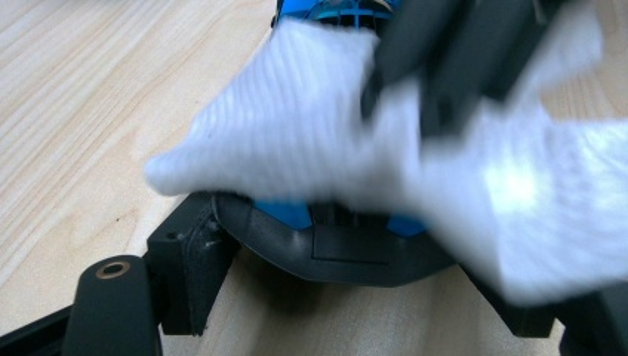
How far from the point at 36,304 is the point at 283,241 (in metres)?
0.09

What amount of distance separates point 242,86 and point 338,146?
31 mm

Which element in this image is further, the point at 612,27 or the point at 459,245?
the point at 612,27

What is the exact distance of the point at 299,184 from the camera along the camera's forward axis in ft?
0.20

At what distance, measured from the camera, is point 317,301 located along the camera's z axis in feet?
0.32

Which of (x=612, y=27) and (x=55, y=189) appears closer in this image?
(x=55, y=189)

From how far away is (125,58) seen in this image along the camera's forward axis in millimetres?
157

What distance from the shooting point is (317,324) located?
9.5 centimetres

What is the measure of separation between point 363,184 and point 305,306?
0.182 ft

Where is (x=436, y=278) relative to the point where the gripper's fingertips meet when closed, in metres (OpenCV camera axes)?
(0.029, 0.024, -0.013)

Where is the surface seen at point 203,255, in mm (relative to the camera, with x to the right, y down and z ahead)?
(-24, 17, 71)

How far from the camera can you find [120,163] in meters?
0.13

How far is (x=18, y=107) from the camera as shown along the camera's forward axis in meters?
0.14

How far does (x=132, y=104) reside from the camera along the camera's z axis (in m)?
0.14

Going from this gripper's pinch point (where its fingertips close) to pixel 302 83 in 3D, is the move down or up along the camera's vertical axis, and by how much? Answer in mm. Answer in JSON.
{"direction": "up", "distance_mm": 27}

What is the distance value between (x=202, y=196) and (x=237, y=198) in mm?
10

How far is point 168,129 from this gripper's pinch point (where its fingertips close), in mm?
78

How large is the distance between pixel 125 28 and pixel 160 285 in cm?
16.1

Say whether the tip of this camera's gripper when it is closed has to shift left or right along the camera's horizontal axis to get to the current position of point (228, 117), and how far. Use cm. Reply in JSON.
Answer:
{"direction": "left", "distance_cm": 2.8}

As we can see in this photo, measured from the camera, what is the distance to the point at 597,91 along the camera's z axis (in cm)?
13.4

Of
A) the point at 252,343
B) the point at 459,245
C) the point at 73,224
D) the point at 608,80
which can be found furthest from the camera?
the point at 608,80

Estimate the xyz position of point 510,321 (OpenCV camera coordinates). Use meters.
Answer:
(0.044, 0.032, 0.071)

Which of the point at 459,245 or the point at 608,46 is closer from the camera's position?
the point at 459,245

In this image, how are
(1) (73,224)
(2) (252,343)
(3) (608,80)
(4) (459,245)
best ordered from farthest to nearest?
(3) (608,80)
(1) (73,224)
(2) (252,343)
(4) (459,245)

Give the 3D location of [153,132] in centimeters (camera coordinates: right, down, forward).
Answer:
(-6.7, -1.9, 13.3)

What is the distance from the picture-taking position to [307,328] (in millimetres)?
95

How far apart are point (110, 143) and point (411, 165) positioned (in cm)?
12.7
